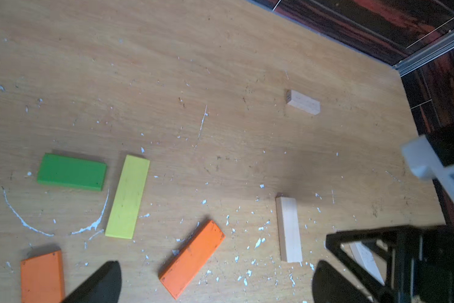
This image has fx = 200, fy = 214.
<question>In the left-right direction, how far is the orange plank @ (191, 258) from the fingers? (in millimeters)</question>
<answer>It comes to 24 millimeters left.</answer>
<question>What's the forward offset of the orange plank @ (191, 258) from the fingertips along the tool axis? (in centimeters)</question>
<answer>Approximately 10.6 centimeters.</answer>
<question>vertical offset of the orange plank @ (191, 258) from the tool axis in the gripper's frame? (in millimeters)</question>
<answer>It's 129 millimeters down.</answer>
